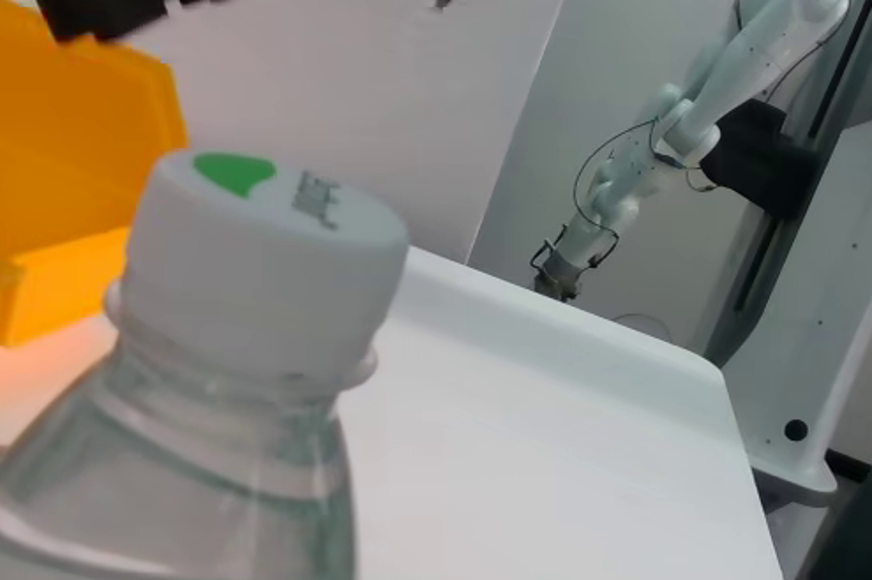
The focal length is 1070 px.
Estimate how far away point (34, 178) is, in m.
0.485
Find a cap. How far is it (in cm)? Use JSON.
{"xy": [265, 244], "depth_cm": 11.9}
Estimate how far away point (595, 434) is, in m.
0.573
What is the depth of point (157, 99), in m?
0.481
